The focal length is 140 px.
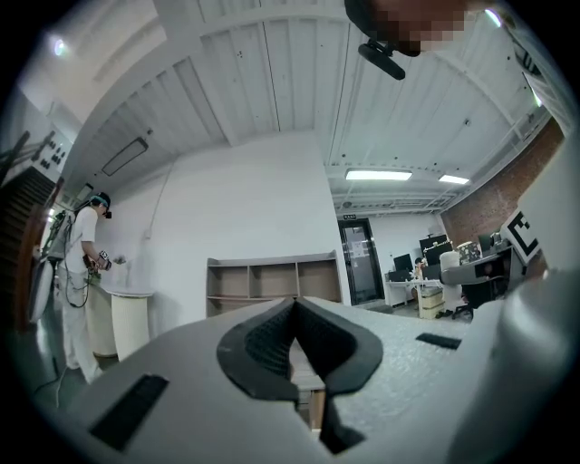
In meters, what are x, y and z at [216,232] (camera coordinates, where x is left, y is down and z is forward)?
(0.658, 0.013, 1.091)

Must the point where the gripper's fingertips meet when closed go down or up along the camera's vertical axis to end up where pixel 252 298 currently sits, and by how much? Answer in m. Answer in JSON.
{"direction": "down", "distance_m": 0.369}

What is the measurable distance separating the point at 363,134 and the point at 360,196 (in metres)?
1.500

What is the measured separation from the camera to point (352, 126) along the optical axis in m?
1.519

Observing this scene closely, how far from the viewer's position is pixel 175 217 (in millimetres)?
1176

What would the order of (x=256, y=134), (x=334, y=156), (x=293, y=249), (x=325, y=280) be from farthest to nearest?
(x=334, y=156) > (x=256, y=134) > (x=293, y=249) > (x=325, y=280)

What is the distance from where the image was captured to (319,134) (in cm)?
165.9

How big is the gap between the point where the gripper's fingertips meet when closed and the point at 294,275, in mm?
874

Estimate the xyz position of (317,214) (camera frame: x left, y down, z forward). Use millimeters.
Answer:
(-205, -136, 1100)

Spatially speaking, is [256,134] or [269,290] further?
[256,134]

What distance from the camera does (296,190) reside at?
46.82 inches

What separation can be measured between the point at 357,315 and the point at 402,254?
4772 millimetres

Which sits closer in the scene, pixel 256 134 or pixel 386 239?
pixel 256 134

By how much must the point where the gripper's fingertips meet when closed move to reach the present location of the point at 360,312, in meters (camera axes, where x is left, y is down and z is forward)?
(-0.038, 0.002, -0.031)

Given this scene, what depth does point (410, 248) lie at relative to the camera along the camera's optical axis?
3.483 m

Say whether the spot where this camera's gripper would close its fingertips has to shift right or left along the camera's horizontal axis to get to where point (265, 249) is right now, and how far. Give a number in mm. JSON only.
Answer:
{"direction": "left", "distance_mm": 209}

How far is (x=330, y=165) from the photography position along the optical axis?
223.1 cm

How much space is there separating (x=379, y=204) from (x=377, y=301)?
9.129ft

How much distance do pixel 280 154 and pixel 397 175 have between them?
6.203ft

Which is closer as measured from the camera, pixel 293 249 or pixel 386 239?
pixel 293 249

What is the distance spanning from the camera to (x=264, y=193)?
1197mm

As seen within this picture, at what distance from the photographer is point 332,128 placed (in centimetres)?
156.5

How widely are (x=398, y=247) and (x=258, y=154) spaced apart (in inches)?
173.17

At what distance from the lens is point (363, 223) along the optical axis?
3.961 meters

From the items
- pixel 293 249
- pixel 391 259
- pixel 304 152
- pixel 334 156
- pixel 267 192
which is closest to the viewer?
pixel 293 249

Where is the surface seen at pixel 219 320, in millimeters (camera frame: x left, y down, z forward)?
(45, 56, 71)

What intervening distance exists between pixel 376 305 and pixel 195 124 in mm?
5264
